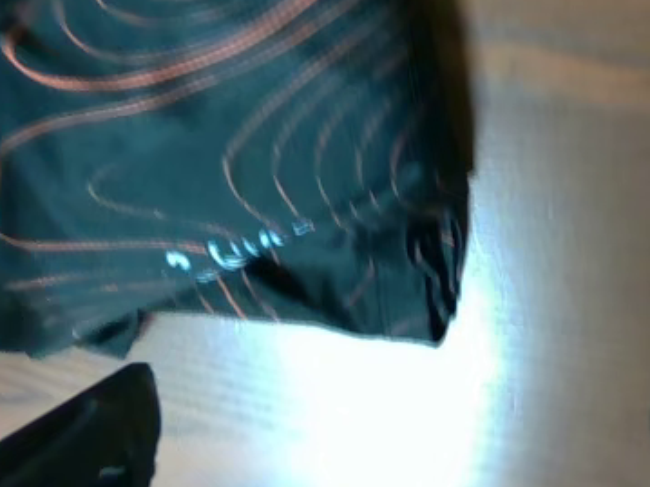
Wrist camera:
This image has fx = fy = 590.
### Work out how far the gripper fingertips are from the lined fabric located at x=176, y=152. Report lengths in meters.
0.128 meters

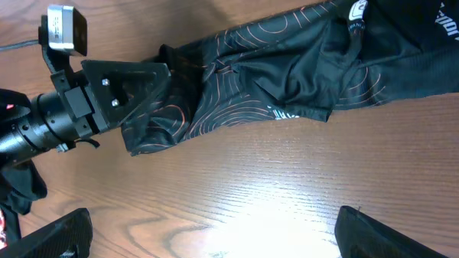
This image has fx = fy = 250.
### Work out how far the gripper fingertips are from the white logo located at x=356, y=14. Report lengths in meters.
0.265 meters

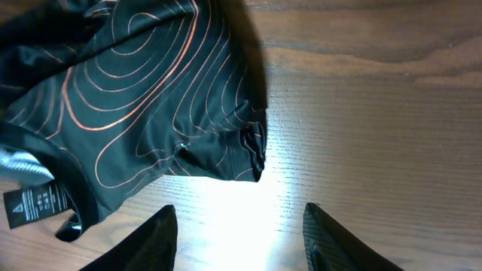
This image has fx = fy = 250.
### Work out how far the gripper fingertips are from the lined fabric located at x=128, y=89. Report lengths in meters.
0.133 meters

